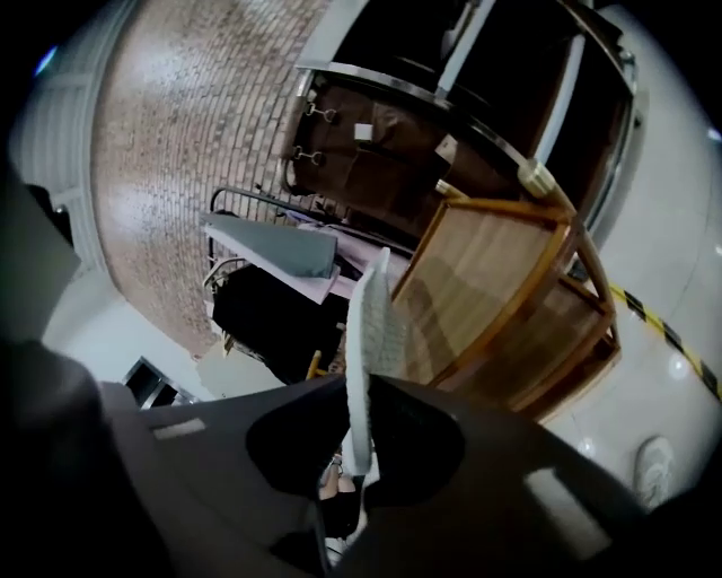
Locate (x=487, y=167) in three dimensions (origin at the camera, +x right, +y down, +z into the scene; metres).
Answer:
(0.279, -0.270, 0.280)

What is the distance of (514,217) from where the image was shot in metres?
0.132

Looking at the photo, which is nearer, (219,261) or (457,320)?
(457,320)

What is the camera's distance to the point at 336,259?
54.4 centimetres

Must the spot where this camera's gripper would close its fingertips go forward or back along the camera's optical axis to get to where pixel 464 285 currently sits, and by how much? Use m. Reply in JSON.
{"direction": "forward", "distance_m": 0.084}

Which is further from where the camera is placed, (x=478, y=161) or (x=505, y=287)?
(x=478, y=161)

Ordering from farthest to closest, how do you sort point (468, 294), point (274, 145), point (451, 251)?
point (274, 145) → point (451, 251) → point (468, 294)

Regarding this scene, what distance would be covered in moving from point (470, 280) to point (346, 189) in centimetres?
33.2

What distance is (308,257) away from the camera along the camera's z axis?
0.417 metres

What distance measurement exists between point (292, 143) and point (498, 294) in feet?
1.511

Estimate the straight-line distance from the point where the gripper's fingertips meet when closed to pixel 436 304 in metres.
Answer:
0.177

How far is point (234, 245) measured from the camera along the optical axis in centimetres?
44.2

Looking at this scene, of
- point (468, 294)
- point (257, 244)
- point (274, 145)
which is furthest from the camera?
point (274, 145)

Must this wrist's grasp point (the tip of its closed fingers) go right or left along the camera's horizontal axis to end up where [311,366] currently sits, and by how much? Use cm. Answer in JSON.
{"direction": "left", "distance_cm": 17.4}

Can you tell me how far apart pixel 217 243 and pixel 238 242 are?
2.510ft

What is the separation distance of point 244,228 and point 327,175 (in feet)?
0.888

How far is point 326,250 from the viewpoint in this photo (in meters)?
0.418

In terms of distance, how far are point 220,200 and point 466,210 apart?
3.919 feet

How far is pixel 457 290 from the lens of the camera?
0.656ft

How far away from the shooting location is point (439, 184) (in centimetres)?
26.9

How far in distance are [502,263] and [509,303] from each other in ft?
0.183

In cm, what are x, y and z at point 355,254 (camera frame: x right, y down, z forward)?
(-2.0, -10.1, 49.5)

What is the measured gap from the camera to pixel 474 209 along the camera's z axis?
211 millimetres

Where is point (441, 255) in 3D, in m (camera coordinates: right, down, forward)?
(0.135, -0.056, 0.273)

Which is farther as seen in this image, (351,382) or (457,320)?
(457,320)

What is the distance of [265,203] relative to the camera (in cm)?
77.4

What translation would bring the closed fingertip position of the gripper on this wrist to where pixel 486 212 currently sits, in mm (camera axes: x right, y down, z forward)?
(170, -153, 77)
